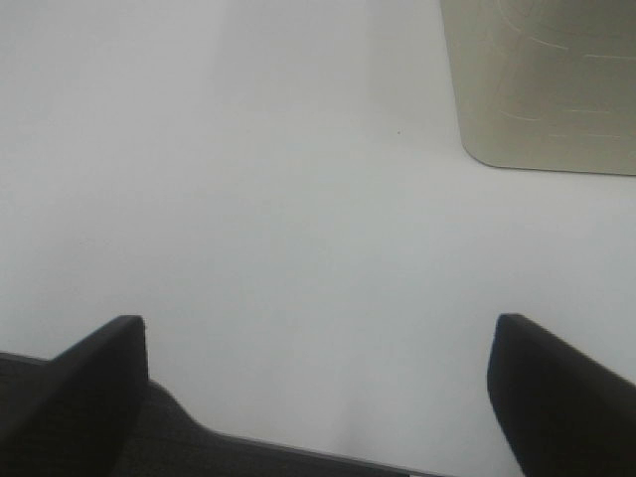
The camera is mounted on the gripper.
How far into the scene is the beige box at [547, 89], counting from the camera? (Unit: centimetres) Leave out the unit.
35
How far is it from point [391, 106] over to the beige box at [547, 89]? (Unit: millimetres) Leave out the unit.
156
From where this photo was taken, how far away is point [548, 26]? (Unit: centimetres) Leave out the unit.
30
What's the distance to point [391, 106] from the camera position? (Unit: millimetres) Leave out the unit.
475
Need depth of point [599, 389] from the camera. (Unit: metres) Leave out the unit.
0.08
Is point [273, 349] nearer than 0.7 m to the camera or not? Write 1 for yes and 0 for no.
1
